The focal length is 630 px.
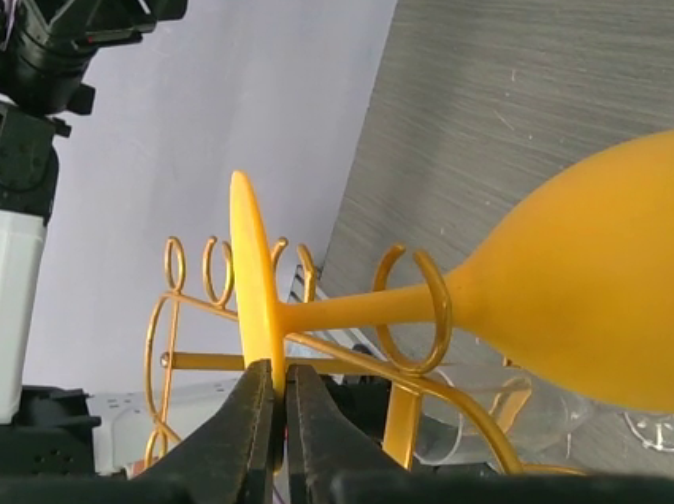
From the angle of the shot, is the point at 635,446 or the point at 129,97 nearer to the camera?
the point at 635,446

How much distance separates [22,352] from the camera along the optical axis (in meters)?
0.483

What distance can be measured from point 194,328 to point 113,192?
0.243 metres

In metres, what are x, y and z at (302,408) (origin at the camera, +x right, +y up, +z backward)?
(-0.006, -0.027, -0.107)

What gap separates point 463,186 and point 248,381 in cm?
55.7

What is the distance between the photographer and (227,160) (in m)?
0.835

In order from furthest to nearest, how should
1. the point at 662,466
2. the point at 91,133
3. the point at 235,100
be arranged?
the point at 235,100 > the point at 91,133 > the point at 662,466

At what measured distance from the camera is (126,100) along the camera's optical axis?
2.455 feet

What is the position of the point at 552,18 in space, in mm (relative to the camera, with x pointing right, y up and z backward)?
(187, 204, -574)

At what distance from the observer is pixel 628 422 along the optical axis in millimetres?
466

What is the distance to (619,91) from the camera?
1.667ft

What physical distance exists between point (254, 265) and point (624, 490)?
5.05 inches

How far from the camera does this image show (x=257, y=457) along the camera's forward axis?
92mm

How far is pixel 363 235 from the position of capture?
2.656ft

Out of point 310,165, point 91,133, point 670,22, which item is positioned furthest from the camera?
point 310,165

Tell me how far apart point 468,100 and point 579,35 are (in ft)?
0.442

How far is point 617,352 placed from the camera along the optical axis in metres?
0.155

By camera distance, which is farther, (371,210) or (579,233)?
(371,210)

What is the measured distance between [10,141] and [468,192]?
0.422 m

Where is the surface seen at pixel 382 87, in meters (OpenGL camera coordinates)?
(0.056, 0.204, -0.799)

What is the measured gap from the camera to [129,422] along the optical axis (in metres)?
0.539

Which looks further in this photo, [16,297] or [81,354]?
[81,354]

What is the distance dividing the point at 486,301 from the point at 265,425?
0.079 metres
